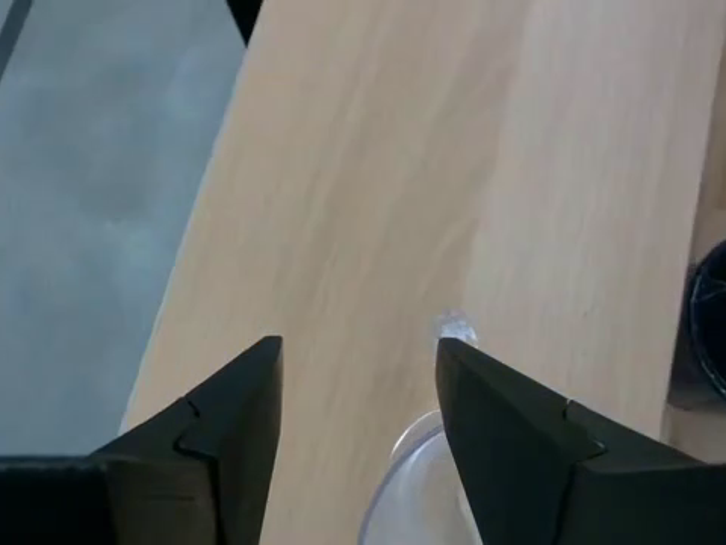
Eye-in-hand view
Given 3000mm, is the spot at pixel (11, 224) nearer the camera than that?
yes
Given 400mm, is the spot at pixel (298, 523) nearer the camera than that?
yes
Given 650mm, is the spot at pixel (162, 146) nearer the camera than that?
no
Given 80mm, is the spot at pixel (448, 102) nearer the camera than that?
no
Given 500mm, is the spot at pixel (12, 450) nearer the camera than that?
no
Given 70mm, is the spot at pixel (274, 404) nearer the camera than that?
no
